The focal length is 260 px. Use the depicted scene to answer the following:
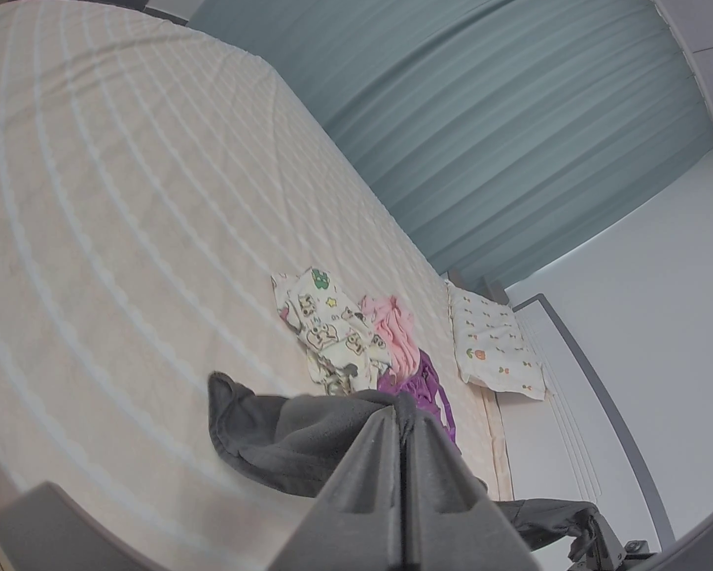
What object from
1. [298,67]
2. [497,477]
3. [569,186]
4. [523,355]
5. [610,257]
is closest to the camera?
[497,477]

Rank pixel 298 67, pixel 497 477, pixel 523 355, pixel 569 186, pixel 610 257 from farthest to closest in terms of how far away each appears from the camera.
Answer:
pixel 298 67 → pixel 569 186 → pixel 610 257 → pixel 523 355 → pixel 497 477

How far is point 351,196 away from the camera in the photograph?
1006 millimetres

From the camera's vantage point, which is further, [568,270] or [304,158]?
[568,270]

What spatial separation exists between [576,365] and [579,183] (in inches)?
46.64

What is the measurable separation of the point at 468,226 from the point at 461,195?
212mm

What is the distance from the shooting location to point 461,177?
140.9 cm

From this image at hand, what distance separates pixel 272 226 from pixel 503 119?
4.836ft

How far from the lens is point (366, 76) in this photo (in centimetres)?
129.5

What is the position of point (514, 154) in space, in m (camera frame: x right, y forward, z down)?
(0.926, 1.241, -0.802)

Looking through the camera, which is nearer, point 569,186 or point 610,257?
point 610,257

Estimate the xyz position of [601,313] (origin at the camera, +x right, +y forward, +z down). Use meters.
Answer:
(1.130, 0.855, 0.141)

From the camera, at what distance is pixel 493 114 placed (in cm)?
118.0

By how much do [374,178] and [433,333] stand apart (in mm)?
1121

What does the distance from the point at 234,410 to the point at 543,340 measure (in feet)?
4.16

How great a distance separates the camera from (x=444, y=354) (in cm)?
85.1

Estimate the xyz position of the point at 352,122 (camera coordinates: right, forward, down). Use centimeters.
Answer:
(-5.6, 145.2, -102.0)

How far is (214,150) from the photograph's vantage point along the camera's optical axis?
1.649 feet

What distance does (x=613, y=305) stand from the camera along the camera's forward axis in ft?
2.70

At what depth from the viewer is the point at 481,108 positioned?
1188 millimetres

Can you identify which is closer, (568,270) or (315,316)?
(315,316)

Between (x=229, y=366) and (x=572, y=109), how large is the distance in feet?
6.44

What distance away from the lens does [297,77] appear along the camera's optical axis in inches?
55.51
